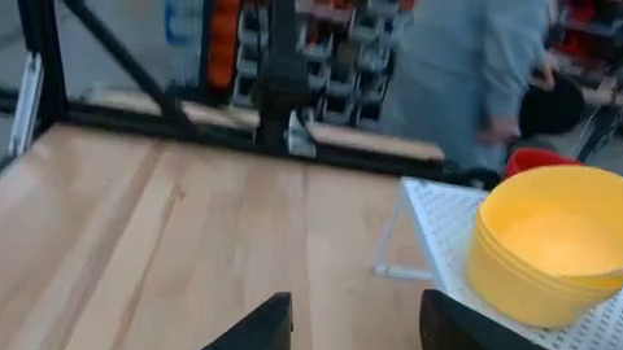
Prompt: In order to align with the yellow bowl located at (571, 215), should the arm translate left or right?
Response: Right.

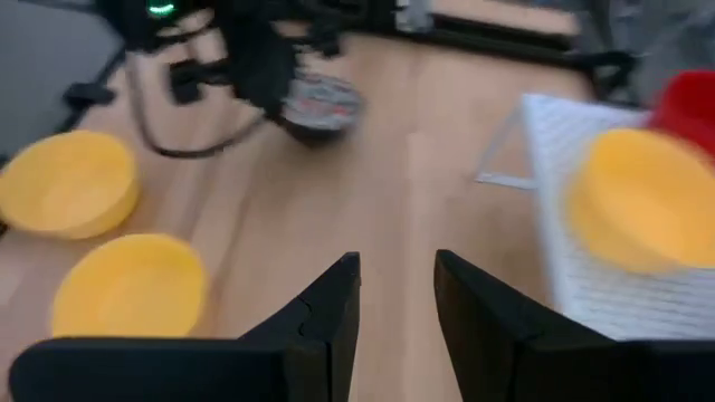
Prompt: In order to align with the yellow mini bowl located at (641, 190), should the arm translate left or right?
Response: Right.

